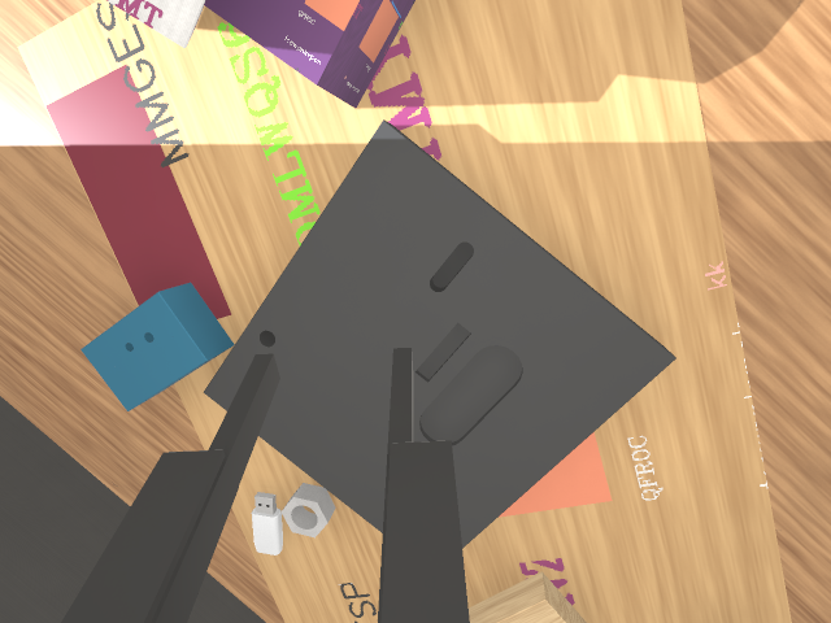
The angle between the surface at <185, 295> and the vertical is 0°.
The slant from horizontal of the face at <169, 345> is 0°.
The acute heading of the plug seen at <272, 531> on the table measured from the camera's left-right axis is 89°.
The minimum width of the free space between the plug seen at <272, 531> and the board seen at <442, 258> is 4.2 centimeters.
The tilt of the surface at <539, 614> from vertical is 90°.
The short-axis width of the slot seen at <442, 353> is 0.8 centimeters.
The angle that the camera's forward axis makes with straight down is 18°.
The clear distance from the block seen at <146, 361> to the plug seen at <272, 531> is 8.5 centimeters.
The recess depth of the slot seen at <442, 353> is 0.3 centimeters.
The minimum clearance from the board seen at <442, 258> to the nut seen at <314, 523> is 1.5 centimeters.
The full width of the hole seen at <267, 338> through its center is 0.9 centimeters.
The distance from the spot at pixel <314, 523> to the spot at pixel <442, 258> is 18.1 centimeters.
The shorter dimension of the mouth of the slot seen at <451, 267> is 0.8 centimeters.
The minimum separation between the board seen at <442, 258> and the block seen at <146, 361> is 0.5 centimeters.
